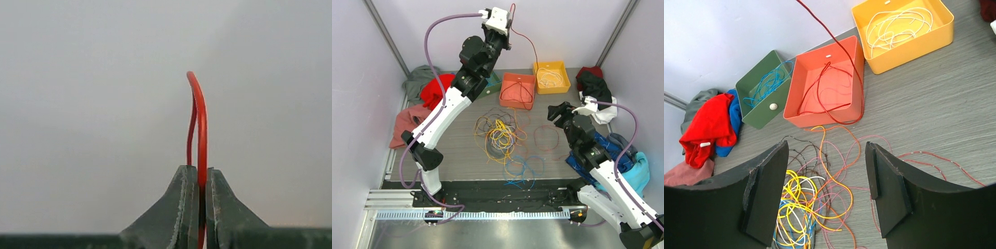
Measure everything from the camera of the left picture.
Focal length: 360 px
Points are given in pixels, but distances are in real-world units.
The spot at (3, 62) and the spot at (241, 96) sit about 32 cm from each other.
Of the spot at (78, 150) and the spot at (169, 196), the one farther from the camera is the spot at (78, 150).
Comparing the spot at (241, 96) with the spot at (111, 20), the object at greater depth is the spot at (241, 96).
